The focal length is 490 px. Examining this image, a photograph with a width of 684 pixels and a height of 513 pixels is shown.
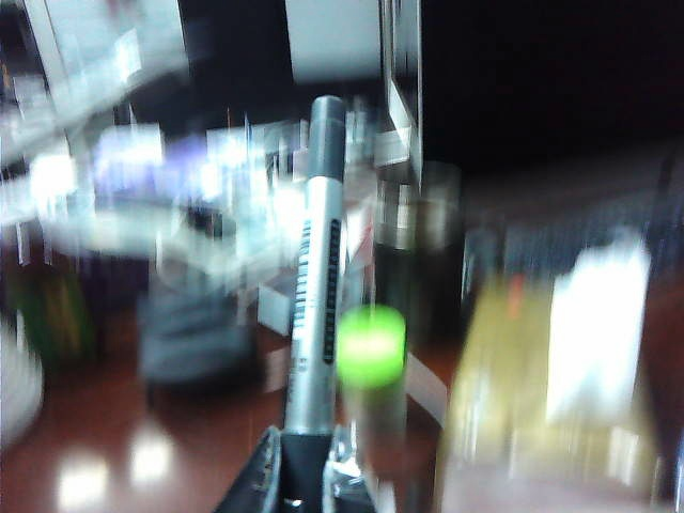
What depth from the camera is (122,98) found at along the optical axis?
0.527 m

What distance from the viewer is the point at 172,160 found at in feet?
2.939

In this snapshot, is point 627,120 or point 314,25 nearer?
point 627,120

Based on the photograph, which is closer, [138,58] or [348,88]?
[138,58]

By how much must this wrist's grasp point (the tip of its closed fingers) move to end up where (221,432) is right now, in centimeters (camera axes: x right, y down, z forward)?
(-9.0, 9.3, 26.9)

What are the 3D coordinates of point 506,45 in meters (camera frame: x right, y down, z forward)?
(0.141, -0.189, 0.438)

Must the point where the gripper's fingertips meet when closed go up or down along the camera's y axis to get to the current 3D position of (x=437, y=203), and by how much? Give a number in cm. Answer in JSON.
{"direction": "up", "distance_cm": 8.8}

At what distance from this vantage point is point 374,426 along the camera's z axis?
1.175 ft

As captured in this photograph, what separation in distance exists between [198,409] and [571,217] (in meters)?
0.433

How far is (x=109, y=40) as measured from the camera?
7.880 feet

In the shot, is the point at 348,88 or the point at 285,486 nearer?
the point at 285,486

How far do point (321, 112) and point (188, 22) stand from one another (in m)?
0.831

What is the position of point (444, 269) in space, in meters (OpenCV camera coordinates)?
(0.081, 0.012, 0.414)

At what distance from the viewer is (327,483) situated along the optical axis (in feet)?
0.292

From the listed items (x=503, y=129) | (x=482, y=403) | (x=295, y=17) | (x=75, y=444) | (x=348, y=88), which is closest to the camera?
(x=482, y=403)

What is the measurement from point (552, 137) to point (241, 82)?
0.595m

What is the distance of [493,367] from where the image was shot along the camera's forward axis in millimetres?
288

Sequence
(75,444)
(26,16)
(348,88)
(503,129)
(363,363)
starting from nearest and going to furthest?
(363,363), (75,444), (503,129), (348,88), (26,16)

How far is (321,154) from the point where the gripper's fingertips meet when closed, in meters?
0.071

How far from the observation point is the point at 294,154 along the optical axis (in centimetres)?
93.6

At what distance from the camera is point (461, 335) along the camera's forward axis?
17.90 inches

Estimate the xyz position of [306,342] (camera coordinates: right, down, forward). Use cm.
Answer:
(-1.0, 1.9, 10.9)

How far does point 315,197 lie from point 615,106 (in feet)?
1.637

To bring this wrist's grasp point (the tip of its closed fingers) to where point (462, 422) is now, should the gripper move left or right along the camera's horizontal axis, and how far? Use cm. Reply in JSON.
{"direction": "right", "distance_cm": 6.9}

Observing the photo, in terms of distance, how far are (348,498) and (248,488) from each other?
0.018 meters

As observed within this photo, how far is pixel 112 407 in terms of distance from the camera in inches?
16.40

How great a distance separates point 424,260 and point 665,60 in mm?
352
